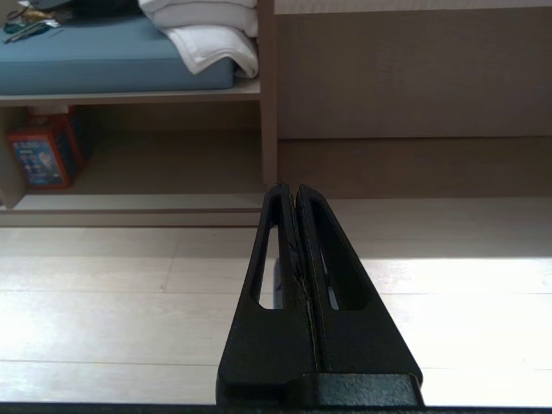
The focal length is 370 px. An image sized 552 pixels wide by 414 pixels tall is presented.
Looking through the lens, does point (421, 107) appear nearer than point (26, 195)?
No

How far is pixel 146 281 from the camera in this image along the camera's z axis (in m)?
0.984

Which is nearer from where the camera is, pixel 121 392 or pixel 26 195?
pixel 121 392

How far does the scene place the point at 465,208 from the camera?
3.873ft

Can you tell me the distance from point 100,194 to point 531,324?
1223 millimetres

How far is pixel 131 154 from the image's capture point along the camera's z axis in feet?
4.349

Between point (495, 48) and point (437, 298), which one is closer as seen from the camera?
point (437, 298)

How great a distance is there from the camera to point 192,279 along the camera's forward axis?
98.9 centimetres

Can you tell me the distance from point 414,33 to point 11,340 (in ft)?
4.844

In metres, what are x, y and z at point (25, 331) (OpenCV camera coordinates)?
(-0.603, 0.300, 0.868)

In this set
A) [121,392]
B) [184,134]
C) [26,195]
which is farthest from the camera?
[184,134]

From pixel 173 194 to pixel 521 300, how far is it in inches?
38.88

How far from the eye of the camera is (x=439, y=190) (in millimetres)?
1255

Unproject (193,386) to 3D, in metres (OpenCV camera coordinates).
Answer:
(-0.173, 0.375, 0.769)

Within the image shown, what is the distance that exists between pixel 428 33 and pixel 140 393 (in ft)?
4.445

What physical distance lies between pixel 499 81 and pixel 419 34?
1.195 feet

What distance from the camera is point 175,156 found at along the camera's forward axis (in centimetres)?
131.4

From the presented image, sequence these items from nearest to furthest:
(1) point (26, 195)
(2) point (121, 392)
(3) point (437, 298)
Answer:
(2) point (121, 392), (3) point (437, 298), (1) point (26, 195)

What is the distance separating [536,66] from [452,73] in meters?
0.287

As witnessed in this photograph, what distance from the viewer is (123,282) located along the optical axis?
984 millimetres

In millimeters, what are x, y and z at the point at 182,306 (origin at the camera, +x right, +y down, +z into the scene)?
(-233, 249, 922)

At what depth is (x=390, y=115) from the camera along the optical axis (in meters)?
1.456

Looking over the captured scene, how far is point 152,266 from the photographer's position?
1.023 m
